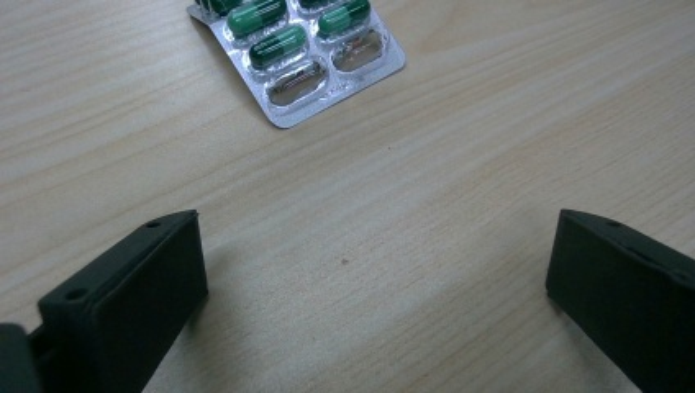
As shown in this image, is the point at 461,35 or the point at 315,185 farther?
the point at 461,35

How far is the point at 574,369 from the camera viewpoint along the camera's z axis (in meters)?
0.090

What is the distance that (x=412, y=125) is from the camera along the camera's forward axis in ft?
0.410

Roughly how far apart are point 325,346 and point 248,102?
87mm

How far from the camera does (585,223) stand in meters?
0.074

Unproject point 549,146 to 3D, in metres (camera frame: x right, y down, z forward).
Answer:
(0.071, -0.017, 0.122)

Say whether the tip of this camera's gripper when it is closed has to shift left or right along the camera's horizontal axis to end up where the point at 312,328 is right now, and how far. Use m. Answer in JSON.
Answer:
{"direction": "left", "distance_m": 0.020}

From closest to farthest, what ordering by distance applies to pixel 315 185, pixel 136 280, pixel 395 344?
pixel 136 280 → pixel 395 344 → pixel 315 185

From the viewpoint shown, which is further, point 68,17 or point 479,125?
point 68,17

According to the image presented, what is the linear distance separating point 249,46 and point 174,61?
0.119ft

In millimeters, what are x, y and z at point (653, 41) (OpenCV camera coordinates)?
(129, -65, 148)

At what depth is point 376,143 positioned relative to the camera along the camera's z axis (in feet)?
0.397

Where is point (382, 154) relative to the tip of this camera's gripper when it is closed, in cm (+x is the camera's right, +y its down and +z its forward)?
(0.2, -2.0, 0.7)

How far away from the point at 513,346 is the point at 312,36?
116mm

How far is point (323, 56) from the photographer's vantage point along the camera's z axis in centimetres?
12.6

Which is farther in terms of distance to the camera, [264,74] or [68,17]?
[68,17]

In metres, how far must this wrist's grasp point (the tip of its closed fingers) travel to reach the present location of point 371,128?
0.032

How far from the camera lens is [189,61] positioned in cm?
13.7

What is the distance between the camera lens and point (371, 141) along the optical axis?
0.121m

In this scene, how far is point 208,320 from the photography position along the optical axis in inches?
3.71

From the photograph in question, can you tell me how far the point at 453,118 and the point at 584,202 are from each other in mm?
50

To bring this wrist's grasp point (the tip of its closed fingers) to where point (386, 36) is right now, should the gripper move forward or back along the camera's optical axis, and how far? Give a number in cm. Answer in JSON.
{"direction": "forward", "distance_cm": 2.1}

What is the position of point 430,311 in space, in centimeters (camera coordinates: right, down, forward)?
(2.3, 3.2, 9.6)

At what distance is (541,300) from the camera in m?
0.098

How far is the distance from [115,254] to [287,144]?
67mm

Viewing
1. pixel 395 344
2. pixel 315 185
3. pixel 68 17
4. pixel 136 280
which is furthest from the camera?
pixel 68 17

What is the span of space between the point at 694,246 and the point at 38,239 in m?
0.194
